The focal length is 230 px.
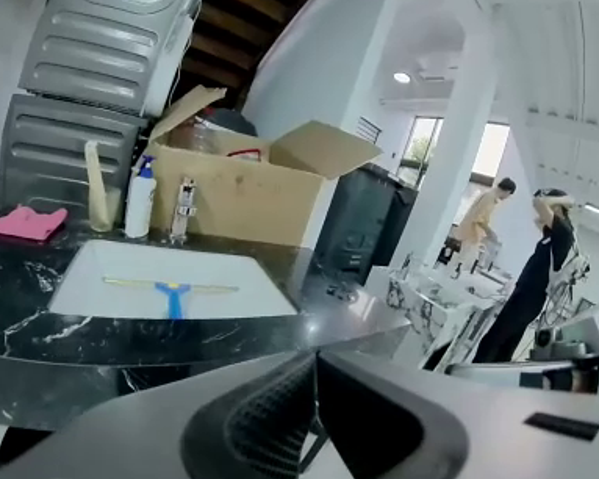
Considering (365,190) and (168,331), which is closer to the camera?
(168,331)

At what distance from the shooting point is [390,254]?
1.773 meters

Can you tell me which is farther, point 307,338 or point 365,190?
point 365,190

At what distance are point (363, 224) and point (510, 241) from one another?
4800mm

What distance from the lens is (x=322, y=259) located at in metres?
0.855

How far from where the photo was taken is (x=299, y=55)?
1461 millimetres

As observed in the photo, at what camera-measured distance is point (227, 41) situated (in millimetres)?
1617

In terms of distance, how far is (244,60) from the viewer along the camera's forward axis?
177.2cm

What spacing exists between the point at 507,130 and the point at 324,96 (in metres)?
5.614

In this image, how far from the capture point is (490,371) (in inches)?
5.11

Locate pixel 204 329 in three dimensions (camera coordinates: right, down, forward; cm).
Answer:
(-14.1, 13.3, 32.5)

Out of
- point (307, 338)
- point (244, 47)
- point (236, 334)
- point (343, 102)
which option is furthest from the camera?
point (244, 47)

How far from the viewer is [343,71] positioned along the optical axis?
1.045 meters

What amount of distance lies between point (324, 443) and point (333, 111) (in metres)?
1.434

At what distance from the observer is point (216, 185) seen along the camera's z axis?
64.6cm

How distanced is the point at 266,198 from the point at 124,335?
1.813 feet

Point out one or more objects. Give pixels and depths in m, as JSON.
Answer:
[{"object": "squeegee", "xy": [172, 295], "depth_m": 0.412}]

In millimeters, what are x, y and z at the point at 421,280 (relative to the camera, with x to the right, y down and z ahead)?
(736, 254, 1316)
